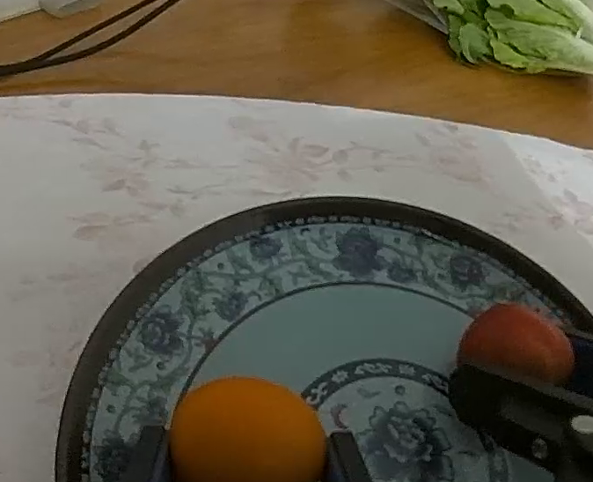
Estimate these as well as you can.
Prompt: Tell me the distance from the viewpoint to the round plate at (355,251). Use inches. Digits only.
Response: 7.1

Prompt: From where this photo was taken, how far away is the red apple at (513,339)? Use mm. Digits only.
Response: 142

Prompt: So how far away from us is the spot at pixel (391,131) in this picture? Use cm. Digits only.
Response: 26.7

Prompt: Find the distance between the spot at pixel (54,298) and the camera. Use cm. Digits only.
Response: 15.7

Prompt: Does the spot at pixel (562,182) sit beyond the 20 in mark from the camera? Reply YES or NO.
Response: NO

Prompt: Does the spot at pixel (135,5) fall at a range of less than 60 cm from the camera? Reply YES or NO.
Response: YES

